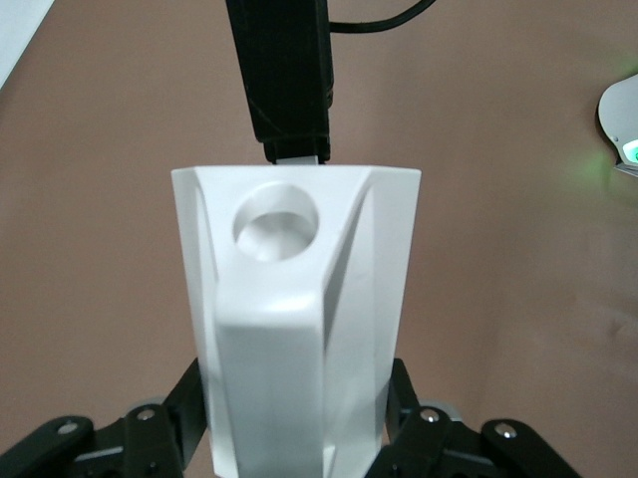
Operator: Is it the case that the cup at (300, 299) lies farther from the camera than the spot at (597, 103)? Yes or no?
Robot: No
Operator: Is it the case that the spot at (276, 248) lies farther from the camera than the spot at (100, 239)? Yes or no?
Robot: No
Operator: Is it the case that the spot at (218, 148) lies farther from the camera than the spot at (242, 383)? Yes or no?
Robot: Yes
Operator: Is it the case that the spot at (106, 31) lies farther from the camera than the spot at (355, 389)? Yes or no?
Robot: Yes
Operator: Calculate the distance from the cup at (300, 299) to the spot at (100, 239). Answer in cm. Just the number.
Robot: 56.9
